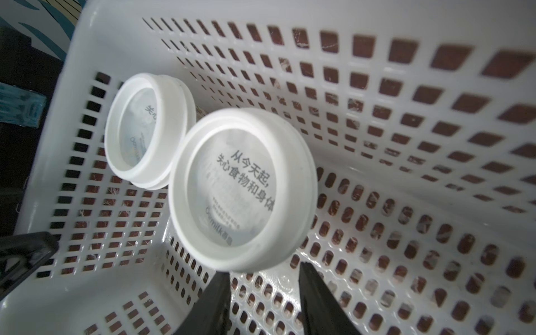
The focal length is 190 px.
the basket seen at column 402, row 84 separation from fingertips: 94 millimeters
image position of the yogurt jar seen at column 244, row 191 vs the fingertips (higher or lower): higher
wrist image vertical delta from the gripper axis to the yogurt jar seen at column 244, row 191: 43 millimeters up
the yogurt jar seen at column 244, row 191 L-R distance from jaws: 9 millimeters to the left
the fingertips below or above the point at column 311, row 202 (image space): below
